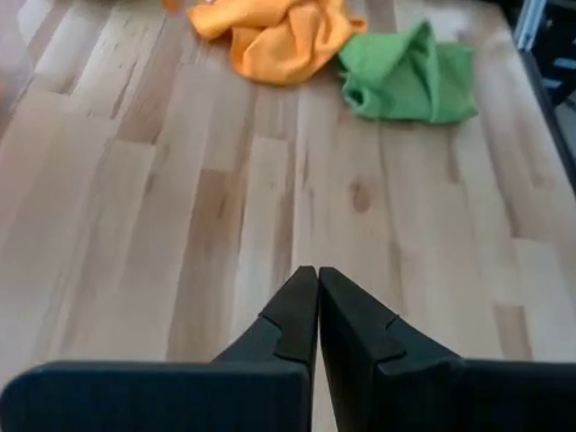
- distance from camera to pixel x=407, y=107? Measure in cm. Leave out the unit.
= 42.2
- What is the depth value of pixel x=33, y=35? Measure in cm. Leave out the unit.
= 40.1
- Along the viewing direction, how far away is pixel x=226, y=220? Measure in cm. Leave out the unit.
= 33.6
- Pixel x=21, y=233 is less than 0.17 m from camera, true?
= no
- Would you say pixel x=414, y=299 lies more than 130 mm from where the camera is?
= yes
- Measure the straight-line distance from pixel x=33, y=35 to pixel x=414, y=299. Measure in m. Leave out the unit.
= 0.461
